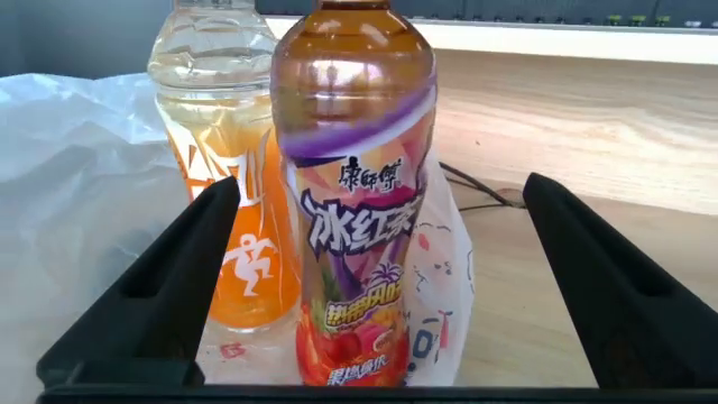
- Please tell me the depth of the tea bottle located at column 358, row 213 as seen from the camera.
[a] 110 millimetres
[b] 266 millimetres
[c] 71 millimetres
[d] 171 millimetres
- a
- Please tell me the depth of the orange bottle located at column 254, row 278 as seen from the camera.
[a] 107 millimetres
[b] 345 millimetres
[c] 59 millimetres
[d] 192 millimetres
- d
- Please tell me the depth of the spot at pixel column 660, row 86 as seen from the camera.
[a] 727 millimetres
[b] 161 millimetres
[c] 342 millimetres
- c
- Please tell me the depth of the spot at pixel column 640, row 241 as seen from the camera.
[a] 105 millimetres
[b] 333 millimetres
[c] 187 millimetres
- b
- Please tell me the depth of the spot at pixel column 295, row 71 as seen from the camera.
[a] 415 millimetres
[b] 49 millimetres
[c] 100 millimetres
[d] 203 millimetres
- c
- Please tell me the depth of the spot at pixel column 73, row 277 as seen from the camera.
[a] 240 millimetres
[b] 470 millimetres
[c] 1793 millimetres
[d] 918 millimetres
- a
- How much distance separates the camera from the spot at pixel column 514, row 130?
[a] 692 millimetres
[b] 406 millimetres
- b
